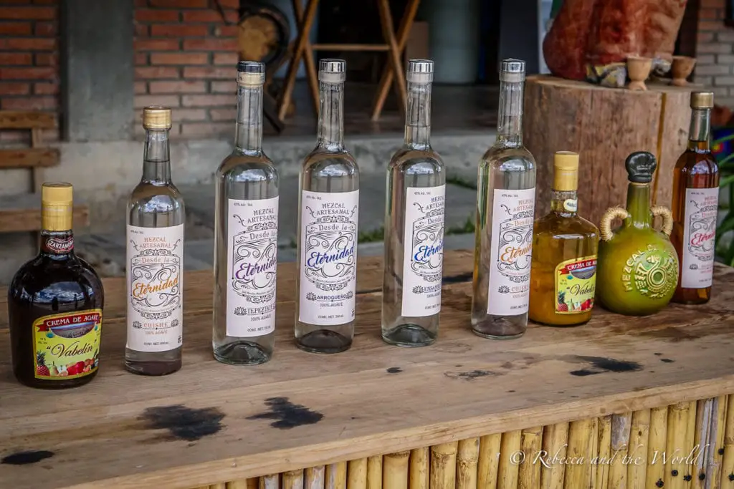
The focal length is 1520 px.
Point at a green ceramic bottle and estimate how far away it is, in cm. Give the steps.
Pixel: (636, 249)
Edges: (634, 315), (641, 151)
Span in pixels = √((641 − 634)² + (315 − 151)²) = 164 px
True span ≈ 21.1 cm
Distance = focal length × true span ÷ span in pixels = 1520 × 21.1 ÷ 164 = 195.6 cm
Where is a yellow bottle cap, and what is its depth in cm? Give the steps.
Pixel: (56, 206)
Edges: (56, 182), (56, 230)
Span in pixels = 230 − 182 = 48 px
True span ≈ 5.1 cm
Distance = focal length × true span ÷ span in pixels = 1520 × 5.1 ÷ 48 = 161.5 cm
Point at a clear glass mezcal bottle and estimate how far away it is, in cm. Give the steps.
Pixel: (245, 237)
Edges: (243, 364), (249, 63)
Span in pixels = √((249 − 243)² + (364 − 63)²) = 301 px
True span ≈ 33.3 cm
Distance = focal length × true span ÷ span in pixels = 1520 × 33.3 ÷ 301 = 168.2 cm
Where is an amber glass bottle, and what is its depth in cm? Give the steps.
Pixel: (695, 206)
Edges: (692, 303), (699, 92)
Span in pixels = √((699 − 692)² + (303 − 92)²) = 211 px
True span ≈ 28.0 cm
Distance = focal length × true span ÷ span in pixels = 1520 × 28.0 ÷ 211 = 201.7 cm
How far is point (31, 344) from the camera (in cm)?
161.4
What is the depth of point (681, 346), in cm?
186.2
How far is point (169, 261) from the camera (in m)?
1.64
